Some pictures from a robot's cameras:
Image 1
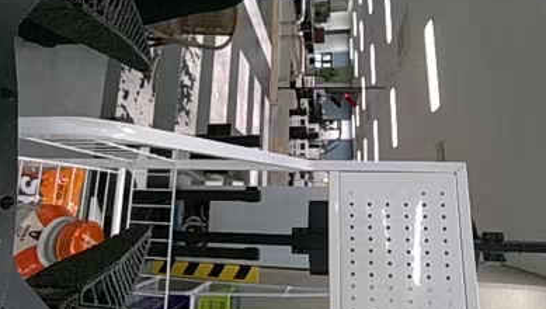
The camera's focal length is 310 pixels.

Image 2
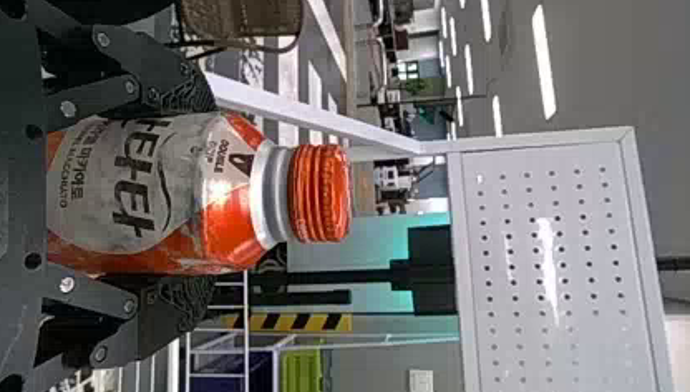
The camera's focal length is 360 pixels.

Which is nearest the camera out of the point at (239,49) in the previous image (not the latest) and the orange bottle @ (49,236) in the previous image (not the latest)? Looks like the orange bottle @ (49,236) in the previous image (not the latest).
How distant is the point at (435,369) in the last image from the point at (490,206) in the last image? I'd say 6 ft.
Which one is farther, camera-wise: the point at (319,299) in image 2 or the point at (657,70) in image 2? The point at (657,70) in image 2.
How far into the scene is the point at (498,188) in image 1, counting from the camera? The point at (498,188) in image 1 sits about 8 ft away.
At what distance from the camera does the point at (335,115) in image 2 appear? The point at (335,115) in image 2 sits about 1 ft away.
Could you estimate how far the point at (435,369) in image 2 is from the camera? I'd say 6 ft.
